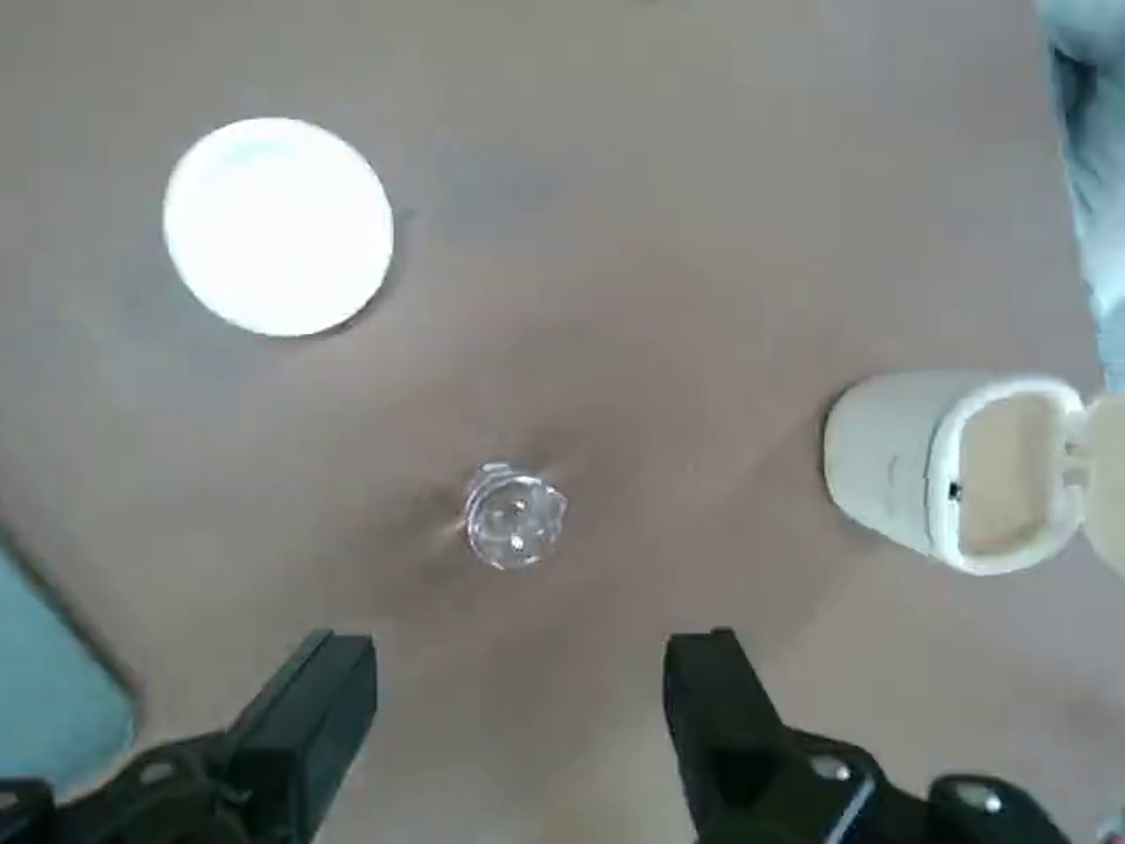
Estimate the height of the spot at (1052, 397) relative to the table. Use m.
0.131 meters.
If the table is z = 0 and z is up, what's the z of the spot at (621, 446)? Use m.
0.000 meters.
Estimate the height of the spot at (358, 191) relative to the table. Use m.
0.035 meters.
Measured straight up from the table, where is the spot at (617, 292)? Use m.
0.000 meters.
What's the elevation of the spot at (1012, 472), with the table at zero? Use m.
0.106 meters.
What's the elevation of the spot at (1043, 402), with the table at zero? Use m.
0.126 meters.
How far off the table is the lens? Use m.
0.469 meters.
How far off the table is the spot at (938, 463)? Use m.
0.132 meters.
